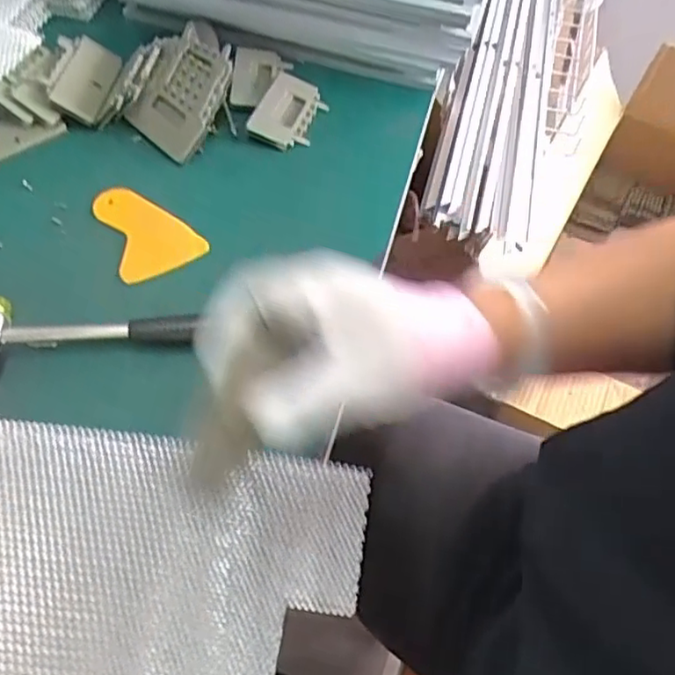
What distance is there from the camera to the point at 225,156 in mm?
591

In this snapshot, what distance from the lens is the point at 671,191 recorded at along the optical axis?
4.135ft

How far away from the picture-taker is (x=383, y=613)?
0.578m

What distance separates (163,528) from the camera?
0.403m

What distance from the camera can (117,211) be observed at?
0.537m

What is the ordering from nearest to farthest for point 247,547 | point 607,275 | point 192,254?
point 247,547, point 192,254, point 607,275

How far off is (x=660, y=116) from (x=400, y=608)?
3.255ft

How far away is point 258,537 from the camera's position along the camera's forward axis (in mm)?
405

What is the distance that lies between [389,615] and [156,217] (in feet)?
1.305

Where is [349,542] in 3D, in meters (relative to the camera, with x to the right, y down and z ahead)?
(0.007, 0.128, 0.405)

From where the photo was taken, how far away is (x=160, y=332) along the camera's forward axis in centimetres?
46.5

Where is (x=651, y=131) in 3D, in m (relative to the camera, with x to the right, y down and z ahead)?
(0.560, -0.368, 1.161)

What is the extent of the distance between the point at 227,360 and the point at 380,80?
44.9 cm

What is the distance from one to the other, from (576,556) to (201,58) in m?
0.525

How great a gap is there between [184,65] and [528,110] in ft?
2.254

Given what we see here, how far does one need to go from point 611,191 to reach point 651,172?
8.8 centimetres

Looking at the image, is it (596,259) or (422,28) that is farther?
(596,259)

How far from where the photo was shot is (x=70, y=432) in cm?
42.6

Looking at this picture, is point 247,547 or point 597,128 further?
point 597,128

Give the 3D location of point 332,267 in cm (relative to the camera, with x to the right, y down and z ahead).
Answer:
(-0.3, -3.6, 33.9)

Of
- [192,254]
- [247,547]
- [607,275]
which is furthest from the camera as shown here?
[607,275]

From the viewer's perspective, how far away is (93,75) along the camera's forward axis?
0.600m

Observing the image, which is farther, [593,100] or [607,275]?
[607,275]
